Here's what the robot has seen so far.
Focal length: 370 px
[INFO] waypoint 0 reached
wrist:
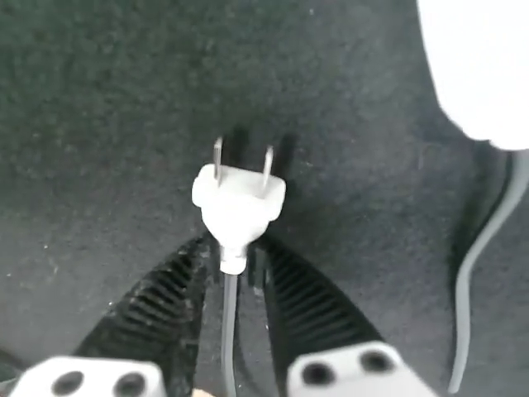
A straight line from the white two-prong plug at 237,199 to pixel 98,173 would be 1.7in long.
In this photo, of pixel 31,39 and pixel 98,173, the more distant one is pixel 98,173.
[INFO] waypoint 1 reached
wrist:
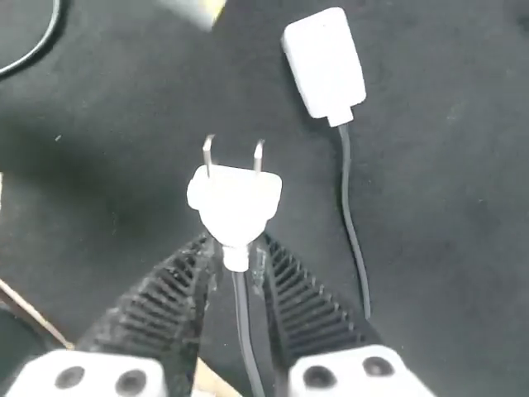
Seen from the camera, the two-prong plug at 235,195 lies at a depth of 4.4in.
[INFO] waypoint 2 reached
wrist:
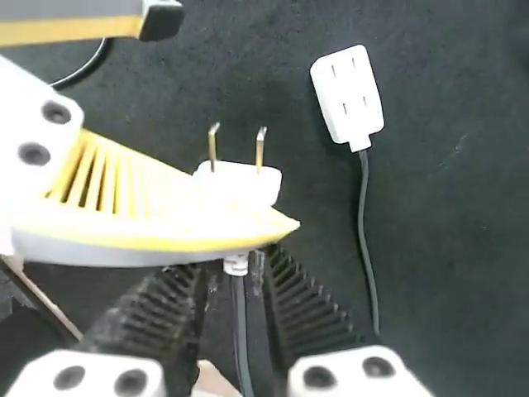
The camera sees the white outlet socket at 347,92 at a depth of 8.6in.
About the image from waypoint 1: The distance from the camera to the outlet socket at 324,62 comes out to 7.7in.
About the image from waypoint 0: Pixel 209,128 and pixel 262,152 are 0.6in apart.
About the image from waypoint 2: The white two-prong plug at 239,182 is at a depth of 4.3in.
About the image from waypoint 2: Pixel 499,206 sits 10.0in from the camera.
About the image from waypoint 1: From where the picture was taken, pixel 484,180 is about 9.3in away.
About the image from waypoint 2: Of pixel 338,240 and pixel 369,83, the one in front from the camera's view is pixel 369,83.
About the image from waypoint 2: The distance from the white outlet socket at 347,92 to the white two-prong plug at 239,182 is 5.3in.
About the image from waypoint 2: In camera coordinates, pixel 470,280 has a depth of 10.3in.
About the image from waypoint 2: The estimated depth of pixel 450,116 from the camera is 9.5in.
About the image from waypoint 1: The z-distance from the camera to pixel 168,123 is 8.6in.
